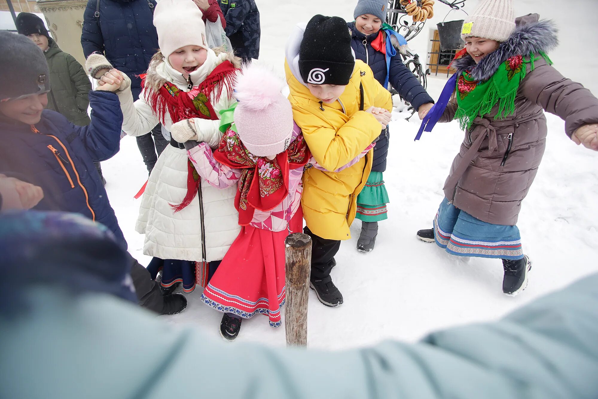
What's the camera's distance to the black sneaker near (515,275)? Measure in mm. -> It's roughly 1487 millimeters from the lens.
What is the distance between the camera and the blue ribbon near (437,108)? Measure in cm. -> Approximately 145.8 centimeters.
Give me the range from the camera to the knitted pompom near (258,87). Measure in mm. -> The knitted pompom near (258,87) sits about 974 millimeters away.
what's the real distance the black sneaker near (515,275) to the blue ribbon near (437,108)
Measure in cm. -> That's roughly 73.0 centimeters.
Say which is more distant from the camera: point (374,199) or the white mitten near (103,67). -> The farther one is point (374,199).
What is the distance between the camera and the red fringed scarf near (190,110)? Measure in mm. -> 1148 millimeters from the camera.
